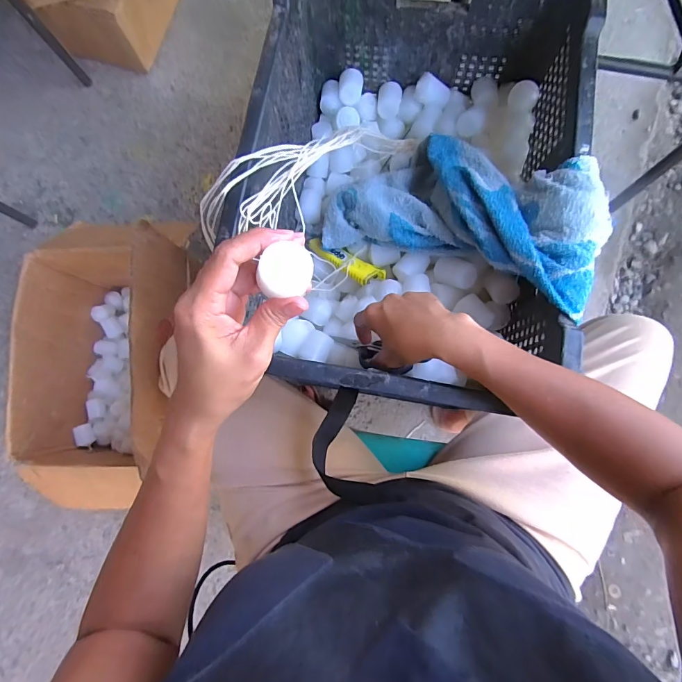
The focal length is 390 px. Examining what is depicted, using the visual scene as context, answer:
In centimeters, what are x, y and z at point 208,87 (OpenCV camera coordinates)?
(-37.8, -72.4, 111.2)

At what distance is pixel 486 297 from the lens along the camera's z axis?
51.3 cm

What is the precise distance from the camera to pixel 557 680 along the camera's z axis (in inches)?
6.69

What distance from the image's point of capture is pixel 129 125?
111.5cm

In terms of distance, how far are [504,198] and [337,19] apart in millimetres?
365

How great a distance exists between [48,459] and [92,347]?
0.928ft

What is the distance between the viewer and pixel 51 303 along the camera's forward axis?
32.16 inches

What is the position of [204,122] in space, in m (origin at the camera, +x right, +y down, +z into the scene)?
(-0.385, -0.615, 1.096)

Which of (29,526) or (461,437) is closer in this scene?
(461,437)

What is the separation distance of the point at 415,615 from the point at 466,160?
0.494 m

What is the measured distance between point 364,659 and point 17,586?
1.222 meters

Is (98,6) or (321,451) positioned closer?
(321,451)

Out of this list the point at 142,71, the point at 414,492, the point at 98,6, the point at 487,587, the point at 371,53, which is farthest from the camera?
the point at 142,71

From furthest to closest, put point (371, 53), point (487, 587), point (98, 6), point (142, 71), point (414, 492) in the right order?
point (142, 71) > point (98, 6) > point (371, 53) > point (414, 492) > point (487, 587)

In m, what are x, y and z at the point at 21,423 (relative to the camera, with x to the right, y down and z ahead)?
(-0.620, 0.161, 0.756)

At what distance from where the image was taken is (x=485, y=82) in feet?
1.931

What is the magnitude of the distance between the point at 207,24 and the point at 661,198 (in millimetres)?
1349

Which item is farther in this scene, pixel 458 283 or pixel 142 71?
pixel 142 71

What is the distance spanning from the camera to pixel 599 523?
0.442 meters

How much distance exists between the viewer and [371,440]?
546 mm

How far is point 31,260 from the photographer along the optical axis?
0.771 m

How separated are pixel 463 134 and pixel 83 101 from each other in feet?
3.809

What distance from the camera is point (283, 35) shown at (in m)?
0.462
